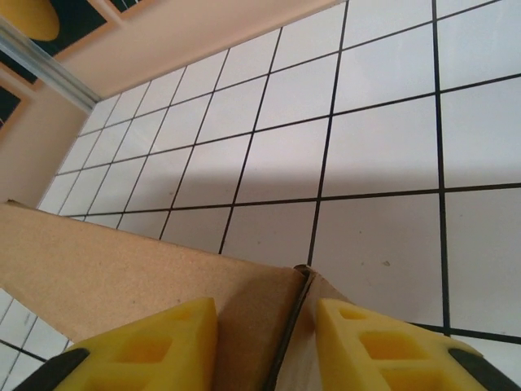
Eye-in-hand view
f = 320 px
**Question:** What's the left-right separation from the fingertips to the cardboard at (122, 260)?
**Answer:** 2.5in to the left

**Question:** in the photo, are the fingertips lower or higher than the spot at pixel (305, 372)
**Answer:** higher

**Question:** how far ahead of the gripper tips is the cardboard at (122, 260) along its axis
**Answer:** 1.9in

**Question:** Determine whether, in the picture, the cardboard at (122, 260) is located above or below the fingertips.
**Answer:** above

